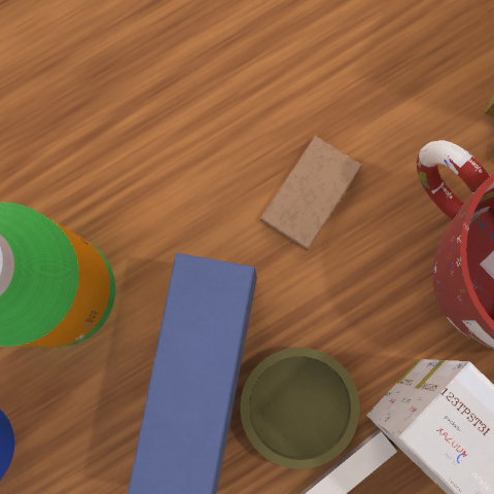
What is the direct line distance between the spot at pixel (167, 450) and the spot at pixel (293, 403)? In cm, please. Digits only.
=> 7.8
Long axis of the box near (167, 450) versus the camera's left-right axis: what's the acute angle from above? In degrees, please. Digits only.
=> 79
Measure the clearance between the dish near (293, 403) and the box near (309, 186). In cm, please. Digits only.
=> 5.0
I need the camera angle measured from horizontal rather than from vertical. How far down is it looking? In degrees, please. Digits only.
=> 83
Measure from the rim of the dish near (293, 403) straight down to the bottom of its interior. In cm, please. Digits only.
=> 1.1
